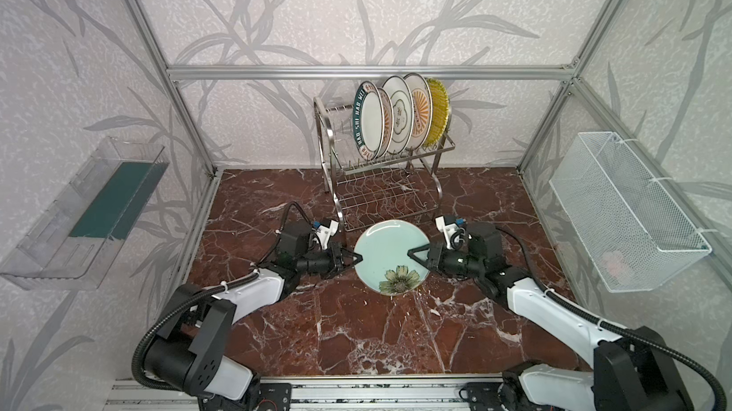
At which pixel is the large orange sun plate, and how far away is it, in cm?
(419, 92), 84.5 cm
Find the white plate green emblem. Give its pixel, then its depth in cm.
(399, 91), 84.2 cm
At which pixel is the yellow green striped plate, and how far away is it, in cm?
(438, 99), 85.0 cm
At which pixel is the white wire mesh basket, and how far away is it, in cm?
(616, 231), 81.5 cm
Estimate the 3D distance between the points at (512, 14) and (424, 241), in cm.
64.6
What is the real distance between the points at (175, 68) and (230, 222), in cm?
49.1
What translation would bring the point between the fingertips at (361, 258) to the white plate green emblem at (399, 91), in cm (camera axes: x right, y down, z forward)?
9.9, -43.2, -0.2
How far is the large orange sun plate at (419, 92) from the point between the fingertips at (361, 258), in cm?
45.5
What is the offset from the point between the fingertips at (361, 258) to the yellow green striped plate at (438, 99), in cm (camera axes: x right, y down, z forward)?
20.2, -41.2, 0.6
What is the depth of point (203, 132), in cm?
115.1
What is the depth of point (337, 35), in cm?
90.8
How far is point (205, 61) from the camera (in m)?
0.96
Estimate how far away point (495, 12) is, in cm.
86.9
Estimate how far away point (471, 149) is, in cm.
124.0
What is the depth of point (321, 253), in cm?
78.0
